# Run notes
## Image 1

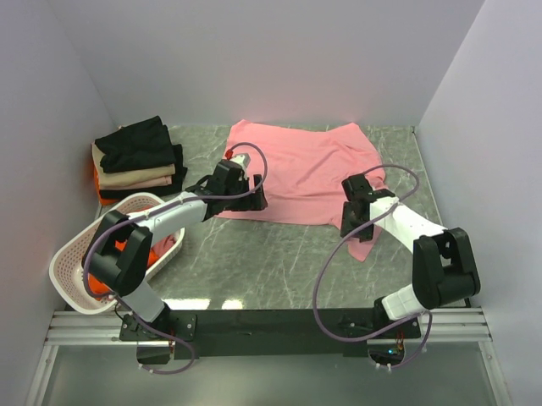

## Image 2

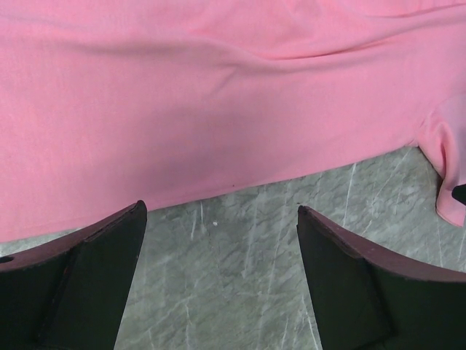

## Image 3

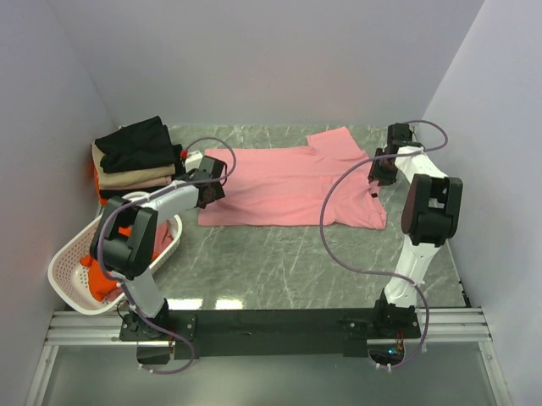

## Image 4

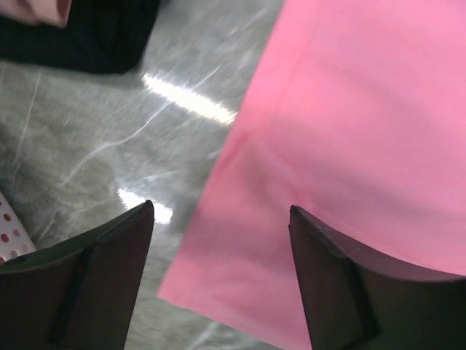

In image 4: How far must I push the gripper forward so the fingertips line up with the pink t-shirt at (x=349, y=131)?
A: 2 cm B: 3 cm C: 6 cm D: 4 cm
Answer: C
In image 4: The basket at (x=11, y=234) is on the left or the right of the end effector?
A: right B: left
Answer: B
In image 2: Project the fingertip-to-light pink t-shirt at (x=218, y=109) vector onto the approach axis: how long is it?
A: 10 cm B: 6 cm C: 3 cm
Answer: A
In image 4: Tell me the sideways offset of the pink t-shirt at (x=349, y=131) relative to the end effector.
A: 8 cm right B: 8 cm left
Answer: A
